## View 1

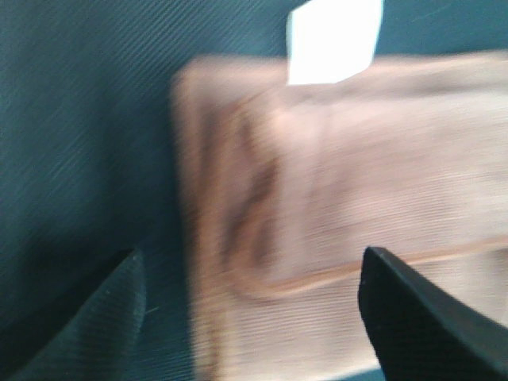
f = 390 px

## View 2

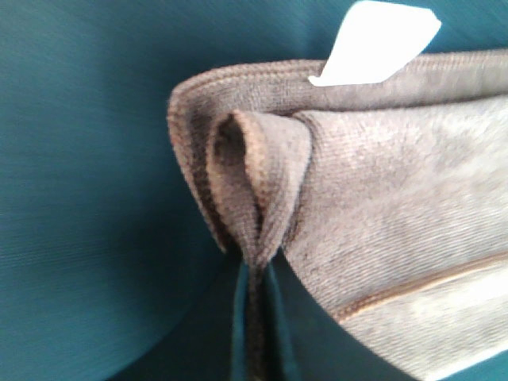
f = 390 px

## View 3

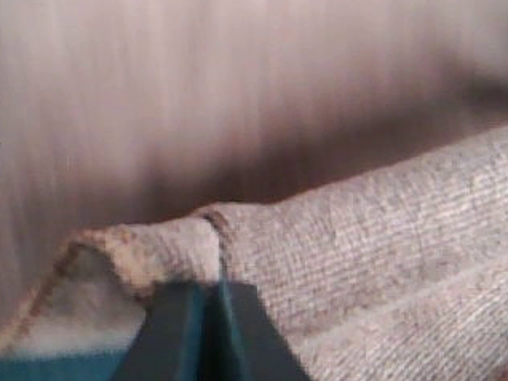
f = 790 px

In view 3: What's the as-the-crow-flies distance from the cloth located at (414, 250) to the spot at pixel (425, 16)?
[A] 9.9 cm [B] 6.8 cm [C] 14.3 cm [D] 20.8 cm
A
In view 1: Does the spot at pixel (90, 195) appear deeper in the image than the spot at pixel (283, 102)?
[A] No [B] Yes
A
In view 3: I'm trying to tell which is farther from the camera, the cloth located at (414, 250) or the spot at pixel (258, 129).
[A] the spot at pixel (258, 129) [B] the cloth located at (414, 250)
A
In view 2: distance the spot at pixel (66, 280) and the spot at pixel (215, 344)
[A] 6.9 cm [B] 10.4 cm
B
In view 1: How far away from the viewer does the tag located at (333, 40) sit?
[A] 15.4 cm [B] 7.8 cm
A
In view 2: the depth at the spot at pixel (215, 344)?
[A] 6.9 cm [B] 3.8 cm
A
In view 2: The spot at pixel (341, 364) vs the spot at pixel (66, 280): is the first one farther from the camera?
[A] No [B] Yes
A
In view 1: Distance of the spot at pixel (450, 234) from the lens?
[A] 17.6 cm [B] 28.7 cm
A
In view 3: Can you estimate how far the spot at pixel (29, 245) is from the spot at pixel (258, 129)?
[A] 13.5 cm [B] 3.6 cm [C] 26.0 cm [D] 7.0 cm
D
